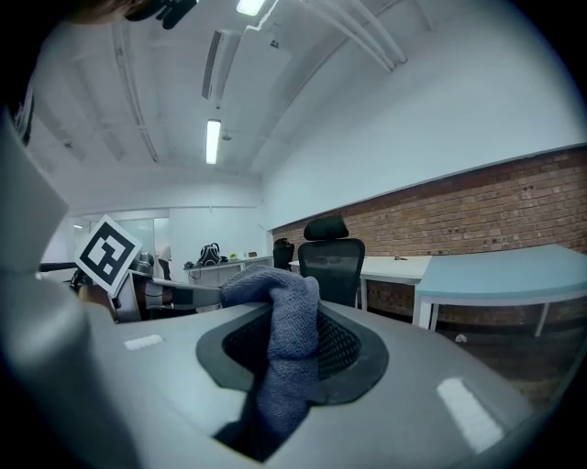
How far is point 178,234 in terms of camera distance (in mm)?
2580

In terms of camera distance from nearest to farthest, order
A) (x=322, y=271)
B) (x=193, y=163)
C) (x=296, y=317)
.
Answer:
(x=296, y=317)
(x=322, y=271)
(x=193, y=163)

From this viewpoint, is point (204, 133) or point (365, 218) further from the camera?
point (204, 133)

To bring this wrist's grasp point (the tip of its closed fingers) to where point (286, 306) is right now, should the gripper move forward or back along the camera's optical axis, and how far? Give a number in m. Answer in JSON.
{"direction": "back", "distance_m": 0.019}

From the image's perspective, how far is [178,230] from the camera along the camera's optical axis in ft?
8.480

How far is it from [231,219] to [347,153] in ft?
9.623

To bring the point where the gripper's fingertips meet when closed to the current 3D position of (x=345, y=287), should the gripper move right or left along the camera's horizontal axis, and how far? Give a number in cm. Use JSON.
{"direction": "right", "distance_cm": 29.2}

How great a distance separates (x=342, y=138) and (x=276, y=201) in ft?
6.291

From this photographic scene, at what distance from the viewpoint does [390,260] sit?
3.698 feet

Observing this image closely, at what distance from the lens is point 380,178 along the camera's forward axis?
120.6 centimetres

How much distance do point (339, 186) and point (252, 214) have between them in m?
2.591

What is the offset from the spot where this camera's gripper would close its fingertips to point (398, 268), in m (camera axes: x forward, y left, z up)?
(0.750, -0.732, -0.193)

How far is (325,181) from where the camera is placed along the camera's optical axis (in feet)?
5.955

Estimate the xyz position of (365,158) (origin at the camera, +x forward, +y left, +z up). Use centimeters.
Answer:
(129.0, -72.7, 82.0)

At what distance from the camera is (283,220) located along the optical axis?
2.830 metres

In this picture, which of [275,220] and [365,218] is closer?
[365,218]

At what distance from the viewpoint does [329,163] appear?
5.581 ft

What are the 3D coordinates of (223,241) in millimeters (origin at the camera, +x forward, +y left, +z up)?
(3123, 1783, -163)

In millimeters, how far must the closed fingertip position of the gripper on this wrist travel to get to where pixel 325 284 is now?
839

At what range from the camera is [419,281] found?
0.637m

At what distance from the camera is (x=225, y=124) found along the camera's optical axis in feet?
6.273

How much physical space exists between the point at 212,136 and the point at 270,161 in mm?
1562

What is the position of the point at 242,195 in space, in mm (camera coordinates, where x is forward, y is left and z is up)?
(3437, 1433, 1026)

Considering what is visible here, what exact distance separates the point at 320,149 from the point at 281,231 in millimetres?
1989

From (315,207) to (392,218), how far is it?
42.73 inches

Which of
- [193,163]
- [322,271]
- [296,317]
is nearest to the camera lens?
[296,317]

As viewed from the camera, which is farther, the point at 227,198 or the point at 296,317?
the point at 227,198
